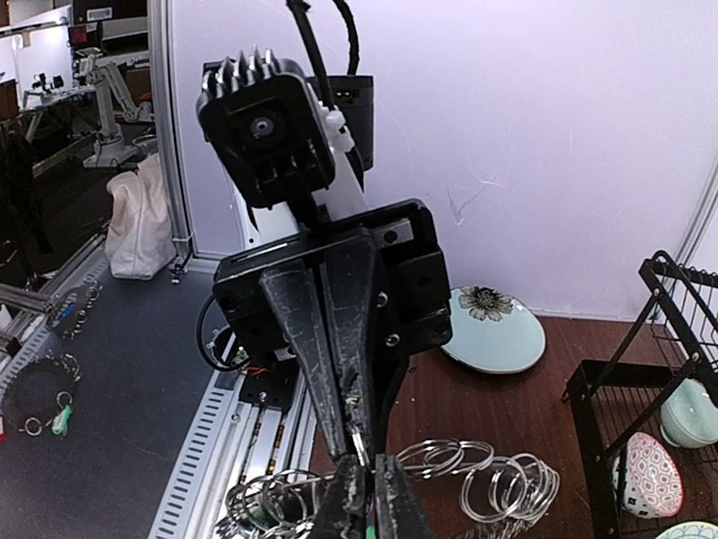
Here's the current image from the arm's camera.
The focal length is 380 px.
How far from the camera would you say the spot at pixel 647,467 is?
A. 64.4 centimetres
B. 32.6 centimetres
B
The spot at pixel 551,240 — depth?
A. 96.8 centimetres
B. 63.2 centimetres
B
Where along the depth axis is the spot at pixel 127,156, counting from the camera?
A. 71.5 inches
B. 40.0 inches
B
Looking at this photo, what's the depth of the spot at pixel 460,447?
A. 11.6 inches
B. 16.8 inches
B
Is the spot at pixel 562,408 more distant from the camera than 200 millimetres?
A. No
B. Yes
B
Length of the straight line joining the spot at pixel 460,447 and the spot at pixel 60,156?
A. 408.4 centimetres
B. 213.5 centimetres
A
